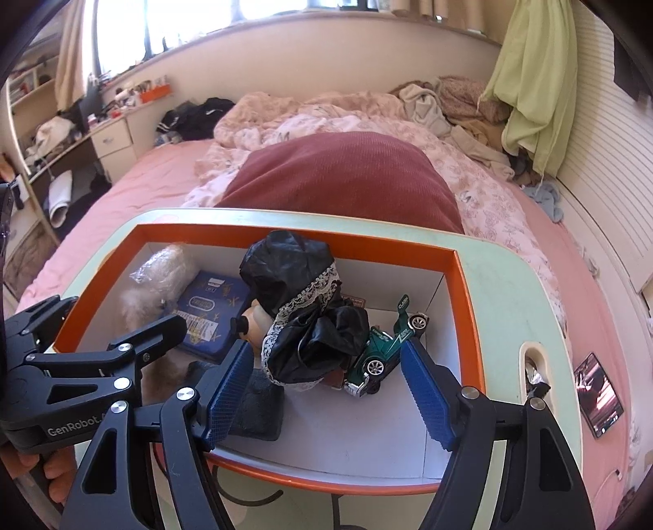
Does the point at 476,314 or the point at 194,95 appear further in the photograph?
the point at 194,95

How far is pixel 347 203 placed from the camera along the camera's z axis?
0.30m

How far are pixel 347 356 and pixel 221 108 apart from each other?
1.41 m

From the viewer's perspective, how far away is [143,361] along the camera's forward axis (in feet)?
0.33

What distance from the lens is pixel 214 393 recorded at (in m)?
0.07

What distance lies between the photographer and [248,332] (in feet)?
0.52

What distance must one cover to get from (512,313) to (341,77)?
4.285 feet

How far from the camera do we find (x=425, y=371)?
0.09 m

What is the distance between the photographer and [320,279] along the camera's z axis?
0.14m

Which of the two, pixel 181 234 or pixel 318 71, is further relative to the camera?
pixel 318 71

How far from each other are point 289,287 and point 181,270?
111 mm

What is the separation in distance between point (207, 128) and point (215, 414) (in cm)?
136.7

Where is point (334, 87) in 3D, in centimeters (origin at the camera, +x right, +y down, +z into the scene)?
(4.2, -97.2, 101.6)

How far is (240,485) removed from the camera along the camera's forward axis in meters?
0.11

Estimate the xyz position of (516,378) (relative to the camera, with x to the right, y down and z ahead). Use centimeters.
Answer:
(15.7, 8.3, 15.3)

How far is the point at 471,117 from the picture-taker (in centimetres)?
78.5

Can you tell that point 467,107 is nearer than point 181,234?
No
